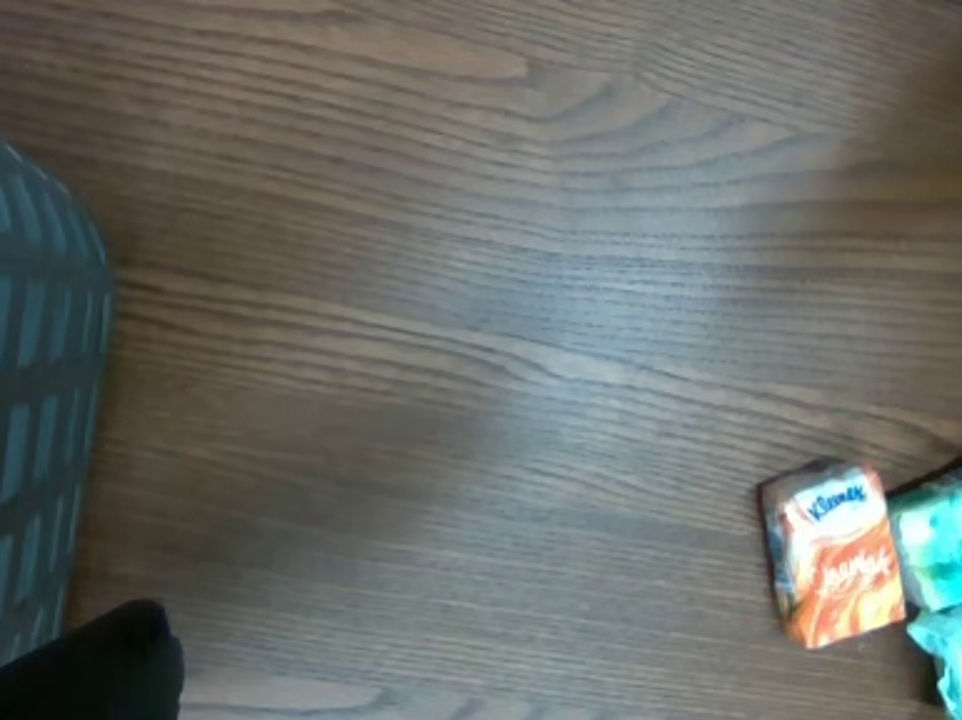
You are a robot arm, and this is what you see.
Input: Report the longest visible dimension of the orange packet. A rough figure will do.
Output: 78mm
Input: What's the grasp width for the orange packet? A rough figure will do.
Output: 55mm
